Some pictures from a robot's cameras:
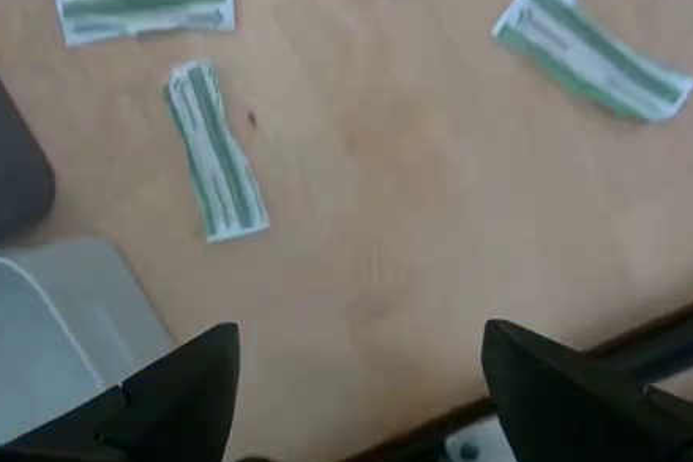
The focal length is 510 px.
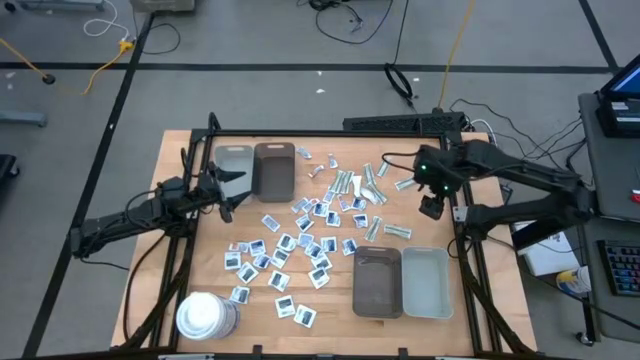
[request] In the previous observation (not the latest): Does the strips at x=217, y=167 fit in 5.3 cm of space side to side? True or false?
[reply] True.
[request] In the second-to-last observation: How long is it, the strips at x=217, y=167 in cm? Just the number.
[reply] 9.0
